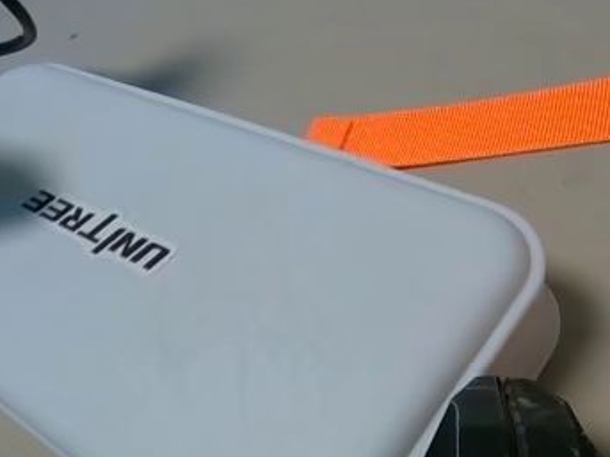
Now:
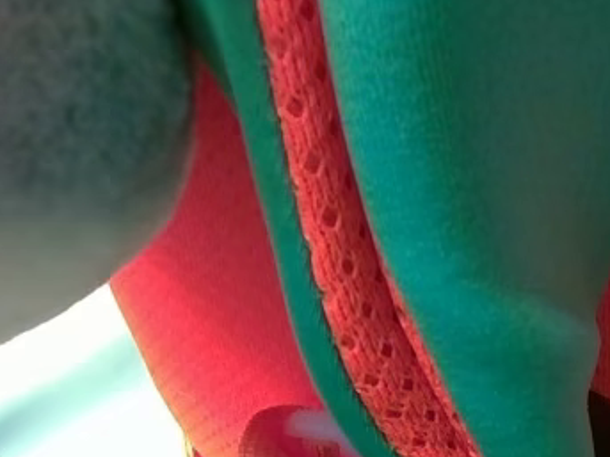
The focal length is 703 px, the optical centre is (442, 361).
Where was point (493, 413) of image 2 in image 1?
out of view
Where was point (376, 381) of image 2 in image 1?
out of view
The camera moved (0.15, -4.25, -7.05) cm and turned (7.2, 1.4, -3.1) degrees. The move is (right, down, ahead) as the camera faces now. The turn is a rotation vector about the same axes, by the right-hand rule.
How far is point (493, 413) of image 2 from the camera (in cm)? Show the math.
In image 1: out of view, so can't triangulate
Estimated depth ≈ 7.5 cm
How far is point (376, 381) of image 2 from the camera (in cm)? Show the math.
In image 1: out of view, so can't triangulate
Estimated depth ≈ 7.9 cm
